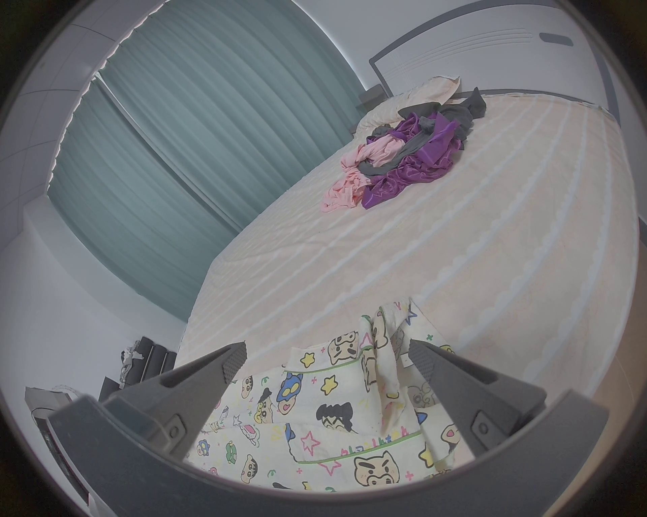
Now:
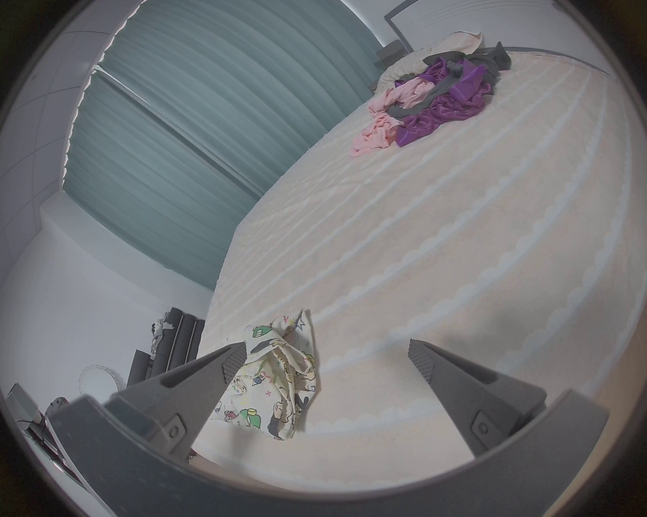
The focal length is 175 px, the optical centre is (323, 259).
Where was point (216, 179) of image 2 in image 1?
[195, 211]
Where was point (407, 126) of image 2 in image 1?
[374, 186]
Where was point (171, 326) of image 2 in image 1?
[141, 356]
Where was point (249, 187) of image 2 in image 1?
[228, 222]
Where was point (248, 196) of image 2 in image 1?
[226, 230]
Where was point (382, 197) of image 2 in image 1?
[342, 267]
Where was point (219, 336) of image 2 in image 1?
hidden
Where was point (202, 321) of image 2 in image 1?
[173, 353]
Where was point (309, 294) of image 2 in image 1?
[271, 358]
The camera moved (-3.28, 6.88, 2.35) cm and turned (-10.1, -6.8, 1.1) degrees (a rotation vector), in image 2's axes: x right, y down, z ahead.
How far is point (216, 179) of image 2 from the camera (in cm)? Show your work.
In image 1: (195, 211)
Lens distortion: too large to triangulate
Depth ≈ 136.6 cm
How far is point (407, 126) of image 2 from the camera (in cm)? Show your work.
In image 1: (374, 186)
Lens distortion: too large to triangulate
Depth ≈ 32.9 cm
